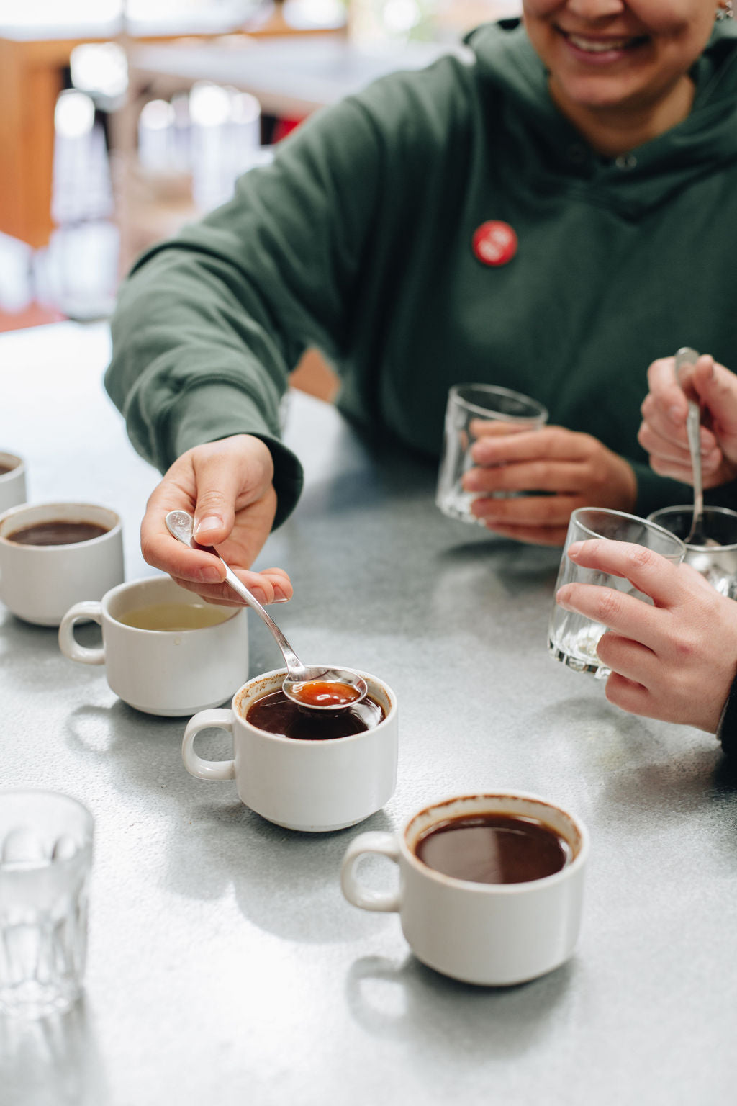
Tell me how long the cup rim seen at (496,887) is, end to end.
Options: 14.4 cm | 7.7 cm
7.7 cm
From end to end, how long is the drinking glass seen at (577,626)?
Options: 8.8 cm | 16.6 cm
8.8 cm
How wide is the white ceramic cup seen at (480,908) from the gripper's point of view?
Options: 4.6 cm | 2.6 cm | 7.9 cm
7.9 cm
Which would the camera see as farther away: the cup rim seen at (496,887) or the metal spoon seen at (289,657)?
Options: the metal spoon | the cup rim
the metal spoon
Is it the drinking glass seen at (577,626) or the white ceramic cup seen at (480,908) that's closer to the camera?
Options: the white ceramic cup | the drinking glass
the white ceramic cup
